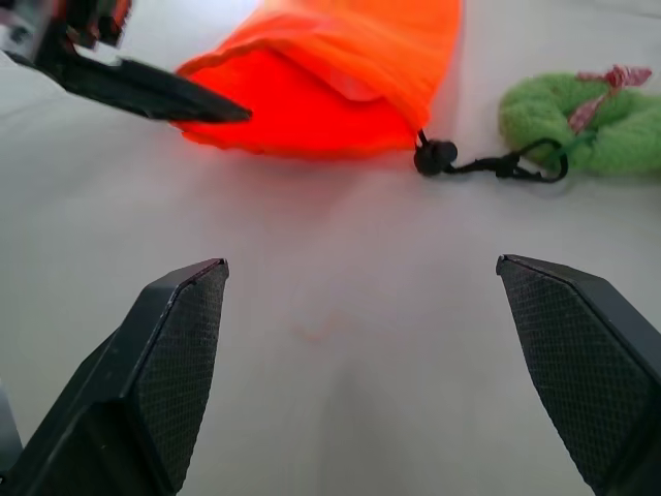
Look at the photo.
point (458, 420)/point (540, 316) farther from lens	Point (458, 420).
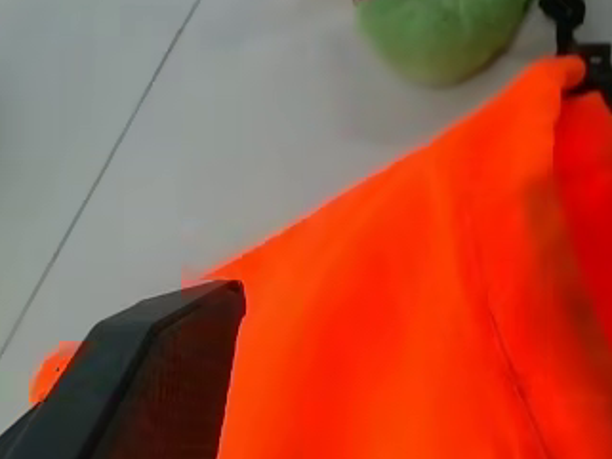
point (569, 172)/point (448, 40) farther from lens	Point (448, 40).
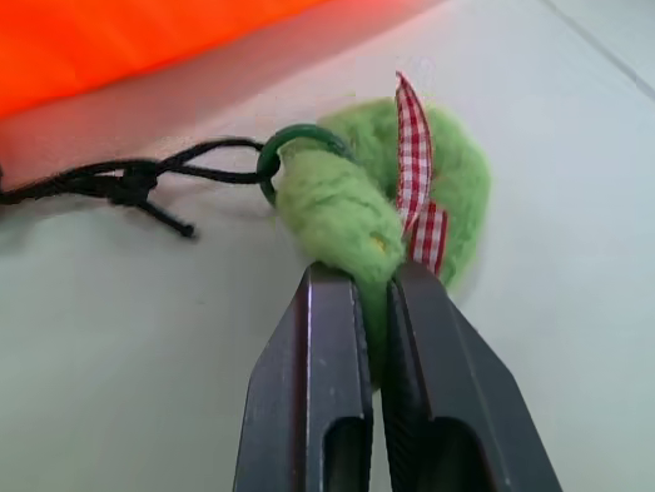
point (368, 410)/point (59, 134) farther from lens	Point (59, 134).
